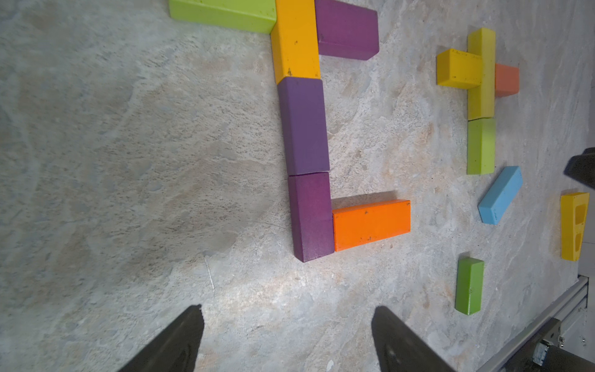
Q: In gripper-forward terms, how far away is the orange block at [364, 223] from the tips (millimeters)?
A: Approximately 77 millimeters.
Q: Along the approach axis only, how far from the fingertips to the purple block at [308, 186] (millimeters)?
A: Approximately 69 millimeters.
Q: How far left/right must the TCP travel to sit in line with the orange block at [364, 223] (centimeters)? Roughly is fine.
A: Right 6 centimeters.
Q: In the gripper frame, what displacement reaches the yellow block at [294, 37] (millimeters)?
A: Right 3 millimeters, up 112 millimeters and forward 98 millimeters.
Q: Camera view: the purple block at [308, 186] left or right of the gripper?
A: Right.
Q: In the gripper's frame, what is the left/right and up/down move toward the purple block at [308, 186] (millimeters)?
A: Right 13 millimeters and up 28 millimeters.
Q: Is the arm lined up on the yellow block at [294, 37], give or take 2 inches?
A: No.
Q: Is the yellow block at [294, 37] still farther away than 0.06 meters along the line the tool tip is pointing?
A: Yes.
